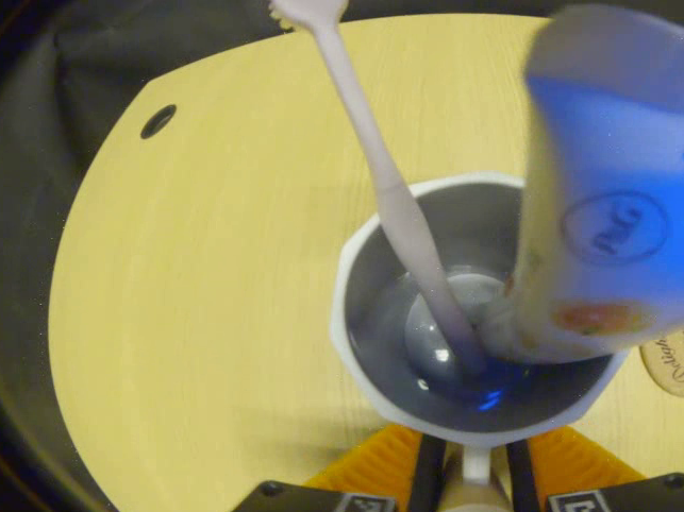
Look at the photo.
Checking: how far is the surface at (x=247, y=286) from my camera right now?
~240 mm

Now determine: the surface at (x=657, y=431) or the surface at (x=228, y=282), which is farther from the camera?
the surface at (x=228, y=282)

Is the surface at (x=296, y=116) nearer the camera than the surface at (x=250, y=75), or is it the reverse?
the surface at (x=296, y=116)

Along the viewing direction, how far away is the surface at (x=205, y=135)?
~327 mm

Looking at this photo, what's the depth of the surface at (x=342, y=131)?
~267 mm

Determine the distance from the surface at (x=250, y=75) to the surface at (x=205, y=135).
~102 mm

